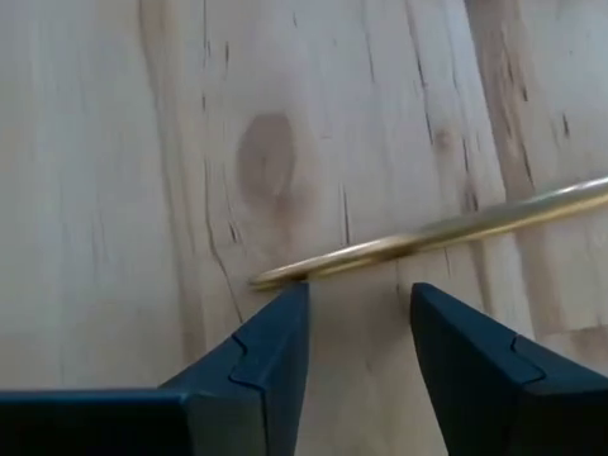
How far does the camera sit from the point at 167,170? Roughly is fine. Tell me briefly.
12 cm from the camera.

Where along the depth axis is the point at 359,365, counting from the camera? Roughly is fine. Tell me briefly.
About 10 cm.

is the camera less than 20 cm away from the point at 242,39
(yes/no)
yes

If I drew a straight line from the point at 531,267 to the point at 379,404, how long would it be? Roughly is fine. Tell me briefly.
roughly 5 cm

